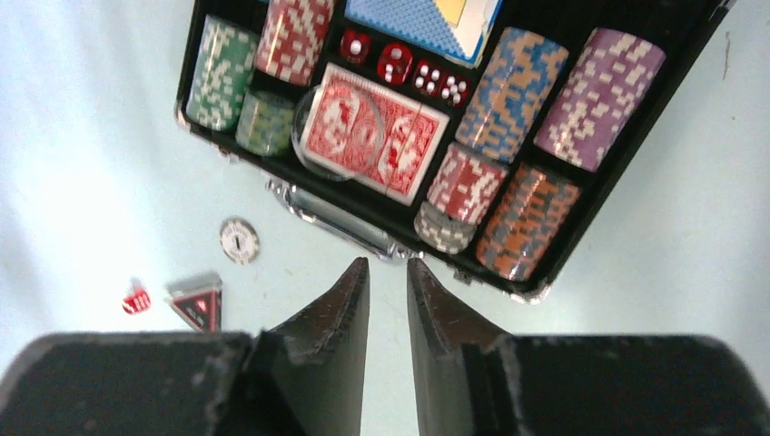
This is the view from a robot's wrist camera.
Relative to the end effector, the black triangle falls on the left.
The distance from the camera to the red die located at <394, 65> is twenty-five centimetres.
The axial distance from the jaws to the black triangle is nine centimetres.
